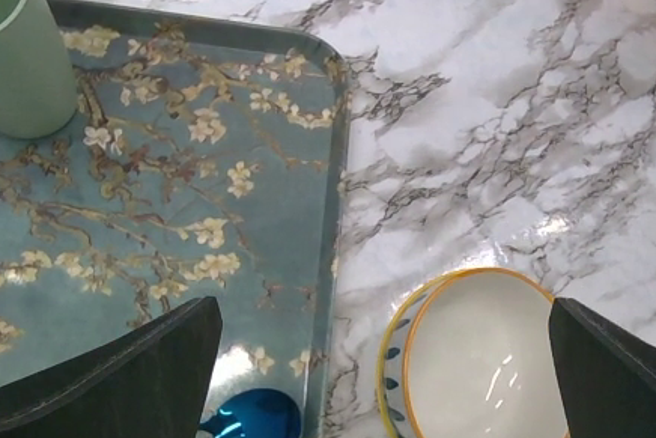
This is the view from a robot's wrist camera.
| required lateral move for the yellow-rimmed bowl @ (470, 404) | Right. |
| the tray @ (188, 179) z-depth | 0.376 metres. |
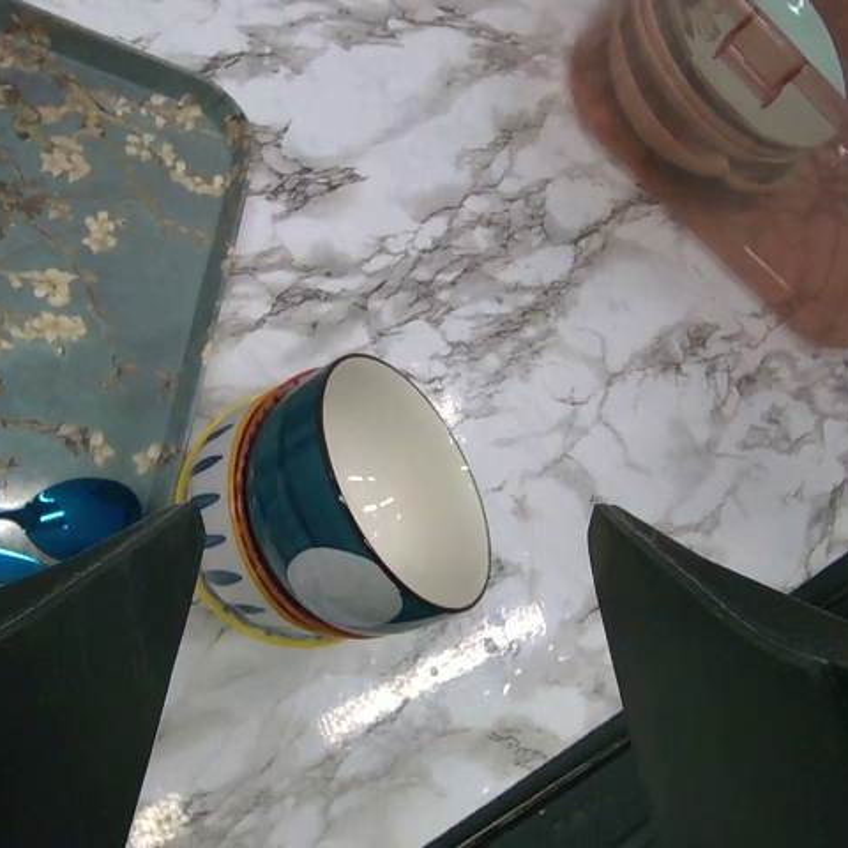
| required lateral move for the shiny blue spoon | Left. |
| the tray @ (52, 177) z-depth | 0.360 metres. |
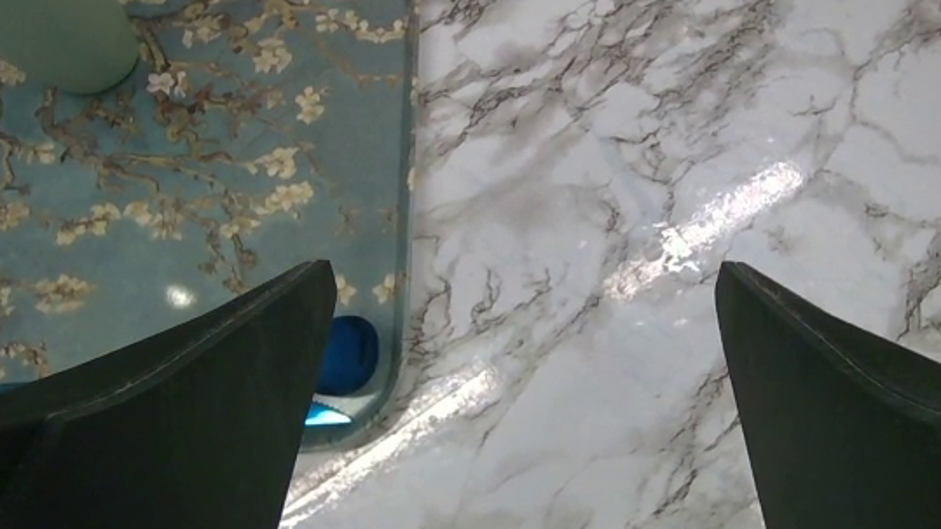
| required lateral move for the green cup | Left. |
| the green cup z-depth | 0.354 metres. |
